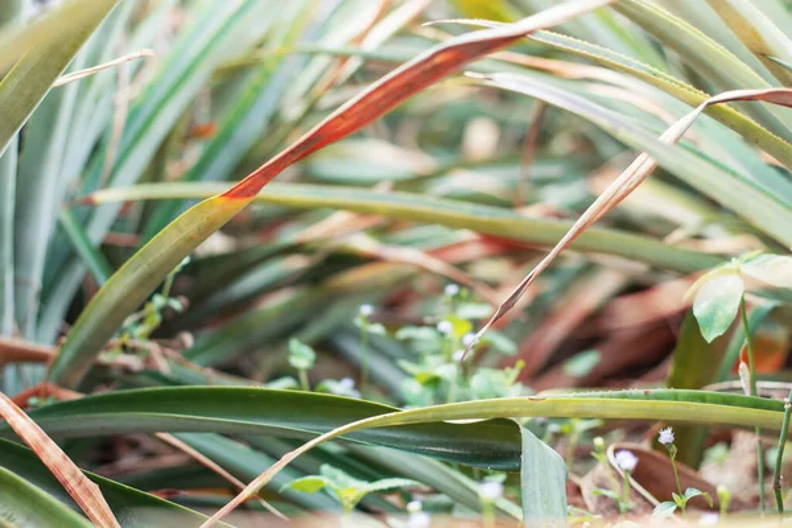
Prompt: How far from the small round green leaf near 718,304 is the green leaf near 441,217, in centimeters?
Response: 29.9 centimeters

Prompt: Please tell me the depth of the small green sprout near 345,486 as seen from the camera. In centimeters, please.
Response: 71.5 centimeters

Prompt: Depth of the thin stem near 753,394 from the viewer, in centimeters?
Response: 73.9 centimeters

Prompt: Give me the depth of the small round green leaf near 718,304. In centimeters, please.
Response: 67.0 centimeters

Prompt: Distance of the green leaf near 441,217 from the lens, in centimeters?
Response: 92.9 centimeters

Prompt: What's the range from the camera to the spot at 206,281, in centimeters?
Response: 114.1 centimeters

